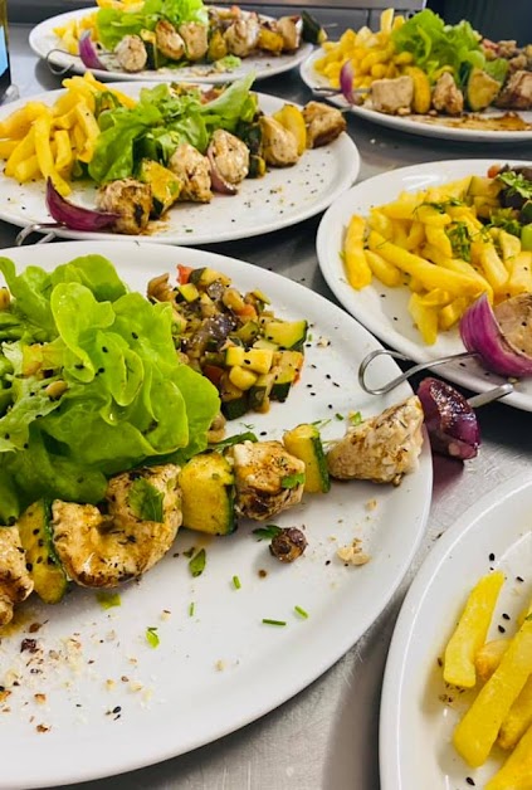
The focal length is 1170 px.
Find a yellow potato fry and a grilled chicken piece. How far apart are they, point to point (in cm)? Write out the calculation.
Yellow potato fry: pixel (472, 632), depth: about 47.5 cm
Grilled chicken piece: pixel (118, 528), depth: about 49.9 cm
Difference across the image: about 15.1 cm
Depth difference = 49.9 - 47.5 = 2.4 cm
Straight-line distance = sqrt(difference across the image^2 + depth difference^2) = sqrt(15.1^2 + 2.4^2) = 15.3 cm
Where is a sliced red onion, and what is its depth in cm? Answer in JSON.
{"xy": [449, 420], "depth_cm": 57.1}
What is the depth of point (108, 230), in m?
0.725
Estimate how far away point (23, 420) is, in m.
0.494
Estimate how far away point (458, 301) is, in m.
0.662
